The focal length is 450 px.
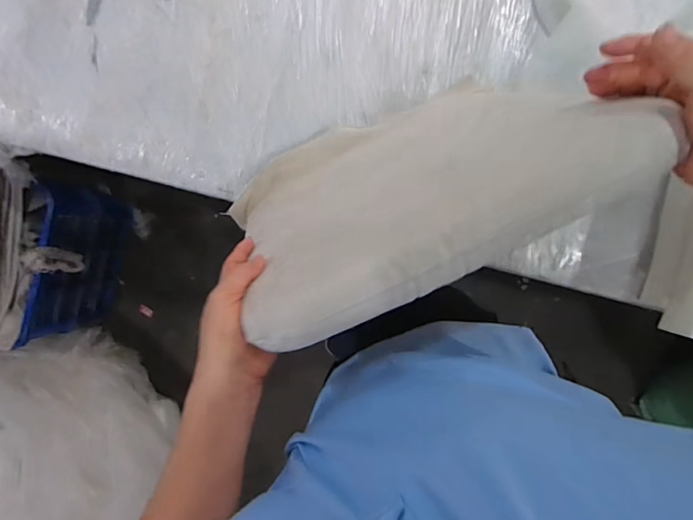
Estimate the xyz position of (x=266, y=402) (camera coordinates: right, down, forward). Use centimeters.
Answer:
(-20.4, 36.3, 113.1)

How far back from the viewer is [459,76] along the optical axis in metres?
0.76

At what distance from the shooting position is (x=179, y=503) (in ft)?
1.27

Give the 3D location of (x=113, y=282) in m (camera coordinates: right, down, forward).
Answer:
(-0.764, 0.075, 1.429)

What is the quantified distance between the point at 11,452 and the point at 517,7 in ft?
5.06

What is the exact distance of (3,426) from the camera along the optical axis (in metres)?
1.17

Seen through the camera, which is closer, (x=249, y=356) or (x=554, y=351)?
(x=249, y=356)

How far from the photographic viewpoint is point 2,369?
122.8cm

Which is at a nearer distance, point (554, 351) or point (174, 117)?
point (174, 117)

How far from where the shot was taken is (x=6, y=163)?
0.80 meters

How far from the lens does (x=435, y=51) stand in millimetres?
761

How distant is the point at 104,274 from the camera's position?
1.38 metres

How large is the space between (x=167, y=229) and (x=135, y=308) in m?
0.28

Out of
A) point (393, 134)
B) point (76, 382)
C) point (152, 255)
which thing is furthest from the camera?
point (152, 255)

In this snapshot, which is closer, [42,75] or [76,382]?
[42,75]

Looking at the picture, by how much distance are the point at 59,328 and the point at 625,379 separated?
5.334 ft

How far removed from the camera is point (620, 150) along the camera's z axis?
0.37 meters

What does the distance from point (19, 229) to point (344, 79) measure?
88.5cm

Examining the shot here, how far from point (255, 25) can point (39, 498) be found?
126.6cm

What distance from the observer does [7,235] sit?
1.04 metres

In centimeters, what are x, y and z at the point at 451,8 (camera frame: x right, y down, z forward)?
(17.2, -41.8, 75.6)

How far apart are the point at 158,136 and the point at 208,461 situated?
0.60 m

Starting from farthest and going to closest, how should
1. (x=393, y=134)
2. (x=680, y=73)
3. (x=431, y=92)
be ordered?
(x=431, y=92) > (x=393, y=134) > (x=680, y=73)
